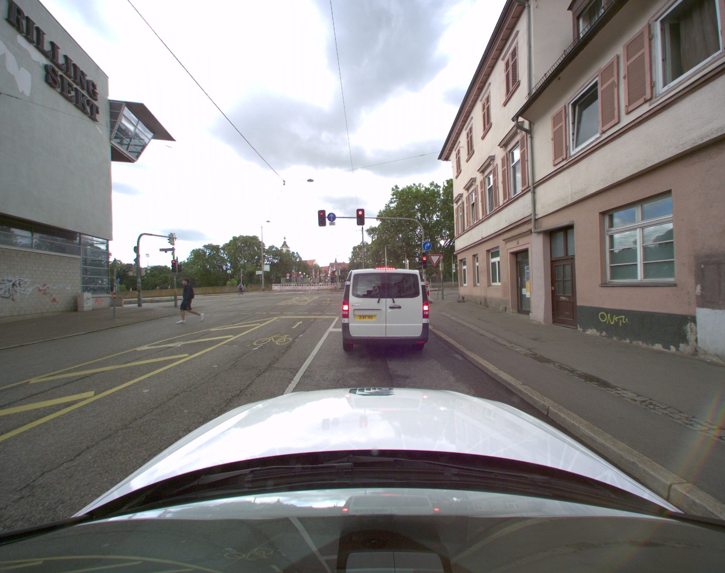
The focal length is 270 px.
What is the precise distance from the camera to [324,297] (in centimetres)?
2508

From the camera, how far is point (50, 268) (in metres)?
14.9

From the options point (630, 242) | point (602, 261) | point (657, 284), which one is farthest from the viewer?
point (602, 261)

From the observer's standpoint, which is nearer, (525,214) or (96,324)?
(525,214)

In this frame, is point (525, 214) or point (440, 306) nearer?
point (525, 214)

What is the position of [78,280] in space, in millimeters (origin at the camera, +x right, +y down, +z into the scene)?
(-17795, -257, 16696)

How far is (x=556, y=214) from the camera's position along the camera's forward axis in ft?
27.4

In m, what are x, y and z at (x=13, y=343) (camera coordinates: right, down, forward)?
(-10.95, 1.77, 8.38)

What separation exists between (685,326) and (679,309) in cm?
32

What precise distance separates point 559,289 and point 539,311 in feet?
3.21

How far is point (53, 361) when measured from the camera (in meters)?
5.84

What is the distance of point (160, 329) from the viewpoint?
9.74 metres

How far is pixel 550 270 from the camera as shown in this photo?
8967mm

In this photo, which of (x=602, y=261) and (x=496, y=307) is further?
(x=496, y=307)

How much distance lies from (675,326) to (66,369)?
11592 millimetres

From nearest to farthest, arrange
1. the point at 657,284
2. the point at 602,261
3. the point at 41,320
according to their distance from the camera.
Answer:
1. the point at 657,284
2. the point at 602,261
3. the point at 41,320

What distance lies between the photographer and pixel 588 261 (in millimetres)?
7196

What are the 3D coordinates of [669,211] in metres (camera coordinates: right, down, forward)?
(5.80, -1.39, 5.22)

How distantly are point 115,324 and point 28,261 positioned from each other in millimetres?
6793

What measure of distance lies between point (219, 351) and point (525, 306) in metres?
11.3

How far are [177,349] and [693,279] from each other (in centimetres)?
1065

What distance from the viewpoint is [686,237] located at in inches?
196

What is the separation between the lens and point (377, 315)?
18.4 ft
